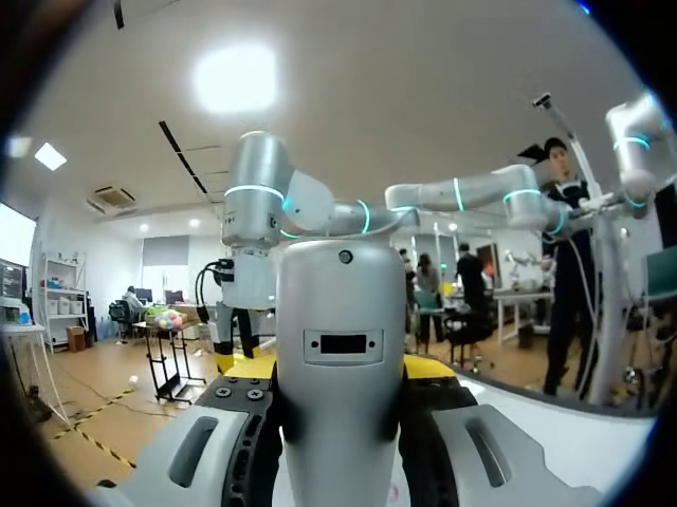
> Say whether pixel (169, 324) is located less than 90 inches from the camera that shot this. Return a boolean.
true
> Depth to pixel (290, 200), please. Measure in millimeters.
approximately 363 millimeters
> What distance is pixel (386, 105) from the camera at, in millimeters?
approximately 1739 millimeters
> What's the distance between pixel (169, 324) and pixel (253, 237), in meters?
approximately 1.782 meters
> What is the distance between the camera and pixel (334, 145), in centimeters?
approximately 238.7 centimeters
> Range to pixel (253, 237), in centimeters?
approximately 29.0 centimeters
